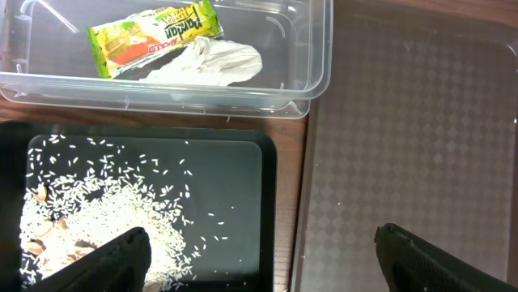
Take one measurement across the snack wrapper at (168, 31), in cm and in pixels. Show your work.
Actual size ~ 13.2 cm
Edges: (94, 55), (216, 17)
Size in the image = sqrt((216 - 94)**2 + (55 - 17)**2) = 128 px
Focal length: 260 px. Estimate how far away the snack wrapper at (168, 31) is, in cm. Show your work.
Depth = focal length * actual size / size in the image = 260 * 13.2 / 128 = 26.8 cm
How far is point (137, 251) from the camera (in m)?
0.089
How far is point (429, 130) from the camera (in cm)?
33.0
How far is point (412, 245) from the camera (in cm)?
7.3
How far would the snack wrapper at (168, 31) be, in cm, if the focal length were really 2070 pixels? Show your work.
Depth = focal length * actual size / size in the image = 2070 * 13.2 / 128 = 213.5 cm
